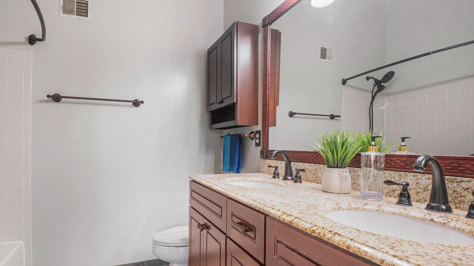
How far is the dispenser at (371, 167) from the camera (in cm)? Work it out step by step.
Opposite edges: (373, 136), (372, 199)
Physical size: about 22.9 cm
Size in pixels = sqrt((373 - 372)^2 + (199 - 136)^2) = 63 px
Focal length: about 240 px
Distance from the camera = focal length * physical size / size in pixels = 240 * 22.9 / 63 = 87.2 cm
